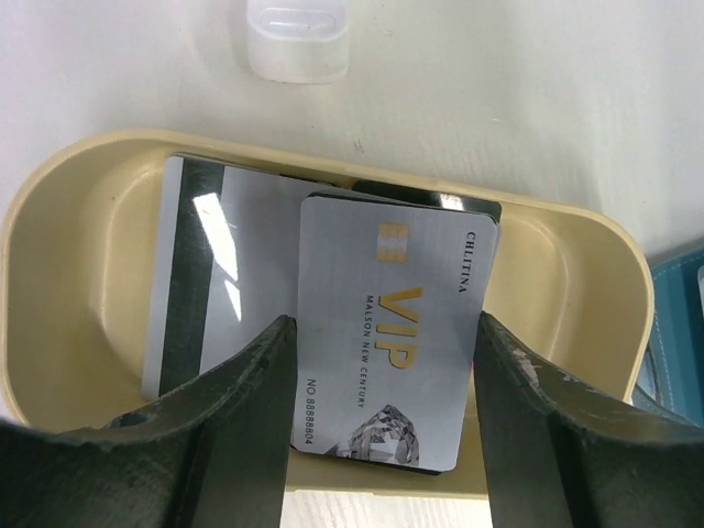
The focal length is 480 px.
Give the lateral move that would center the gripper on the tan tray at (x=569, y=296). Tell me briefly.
Should be 7.4 cm right.

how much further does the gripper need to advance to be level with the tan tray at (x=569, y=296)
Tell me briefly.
Approx. 3.2 cm.

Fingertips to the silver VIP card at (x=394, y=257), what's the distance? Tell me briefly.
2.7 cm in a straight line.

